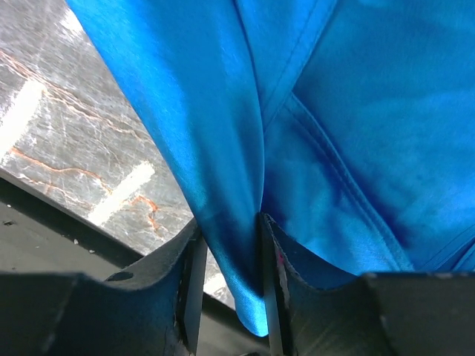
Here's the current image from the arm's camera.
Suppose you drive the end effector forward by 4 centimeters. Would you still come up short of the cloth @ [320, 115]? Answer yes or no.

no

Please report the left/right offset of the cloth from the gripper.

right by 3.9 centimeters

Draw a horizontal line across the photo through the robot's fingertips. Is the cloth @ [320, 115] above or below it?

above

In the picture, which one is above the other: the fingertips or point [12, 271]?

the fingertips

